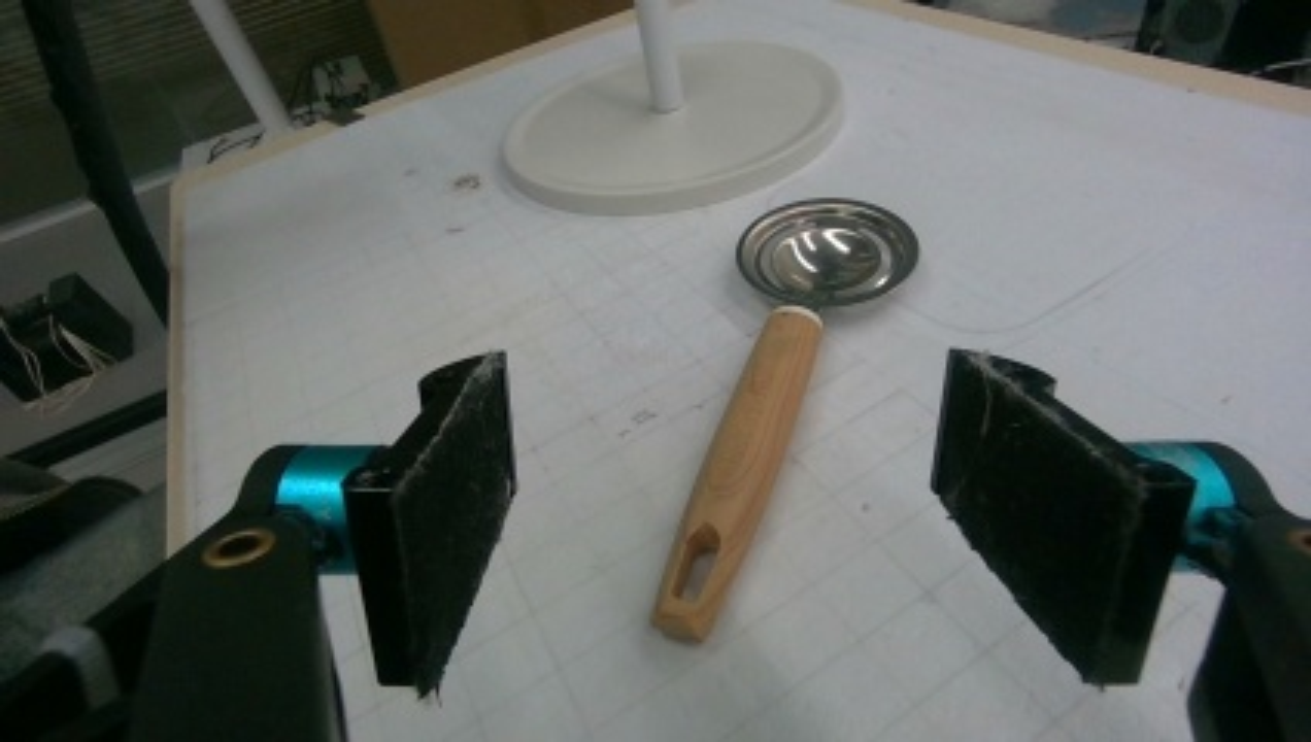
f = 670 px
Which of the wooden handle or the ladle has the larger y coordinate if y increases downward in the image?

The wooden handle.

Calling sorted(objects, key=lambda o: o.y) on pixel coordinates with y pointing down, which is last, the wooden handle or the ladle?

The wooden handle.

